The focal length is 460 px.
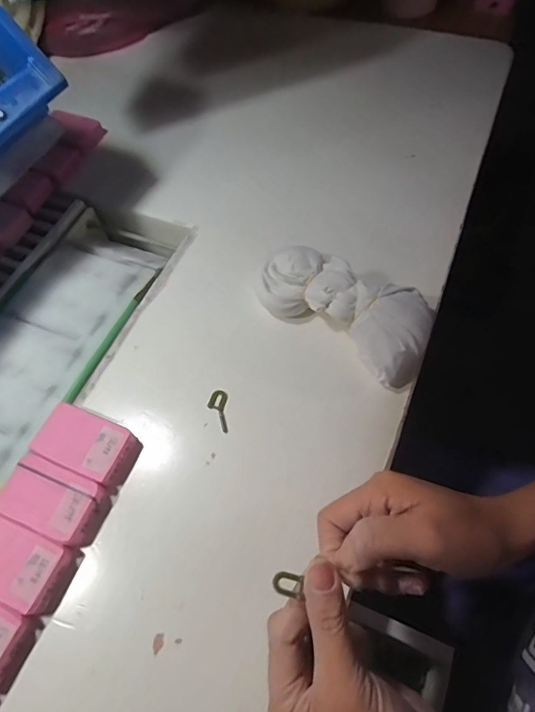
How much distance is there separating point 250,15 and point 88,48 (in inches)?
9.31

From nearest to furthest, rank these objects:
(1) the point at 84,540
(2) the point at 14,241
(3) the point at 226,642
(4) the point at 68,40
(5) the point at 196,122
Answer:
(3) the point at 226,642, (1) the point at 84,540, (2) the point at 14,241, (5) the point at 196,122, (4) the point at 68,40

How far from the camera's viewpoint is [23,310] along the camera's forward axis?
434mm

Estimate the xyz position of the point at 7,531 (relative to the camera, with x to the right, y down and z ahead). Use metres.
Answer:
(-0.186, 0.126, 0.326)

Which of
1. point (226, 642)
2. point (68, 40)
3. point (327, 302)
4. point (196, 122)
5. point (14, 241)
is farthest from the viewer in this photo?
point (68, 40)

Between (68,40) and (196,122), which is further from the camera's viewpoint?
(68,40)

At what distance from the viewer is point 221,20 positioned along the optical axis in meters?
0.646

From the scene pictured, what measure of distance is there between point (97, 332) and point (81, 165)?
0.796ft

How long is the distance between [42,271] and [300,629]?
39.8 centimetres

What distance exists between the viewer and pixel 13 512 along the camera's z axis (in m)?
0.331

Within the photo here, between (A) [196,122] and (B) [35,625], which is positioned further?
(A) [196,122]

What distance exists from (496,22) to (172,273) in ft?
2.014

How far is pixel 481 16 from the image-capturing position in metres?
0.645

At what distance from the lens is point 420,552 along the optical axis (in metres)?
0.233

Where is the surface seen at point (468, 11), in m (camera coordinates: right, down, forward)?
(0.284, -0.489, 0.646)

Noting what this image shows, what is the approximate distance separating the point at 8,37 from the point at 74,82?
0.895ft

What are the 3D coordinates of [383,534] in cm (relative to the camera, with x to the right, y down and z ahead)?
(6.1, 9.3, 23.8)

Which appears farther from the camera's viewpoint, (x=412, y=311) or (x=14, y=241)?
(x=14, y=241)

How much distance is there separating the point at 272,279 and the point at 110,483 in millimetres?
217

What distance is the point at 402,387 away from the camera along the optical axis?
0.376 m

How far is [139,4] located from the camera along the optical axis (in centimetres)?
62.1

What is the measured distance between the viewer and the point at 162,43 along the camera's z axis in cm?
63.4

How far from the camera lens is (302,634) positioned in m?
0.246
